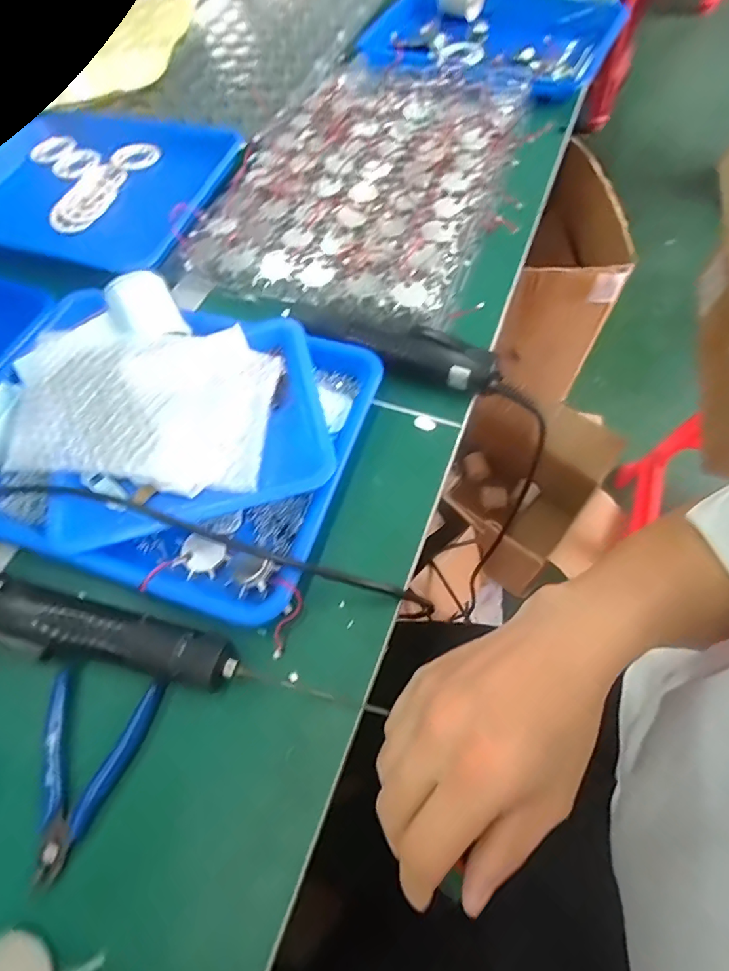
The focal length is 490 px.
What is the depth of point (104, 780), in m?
0.31
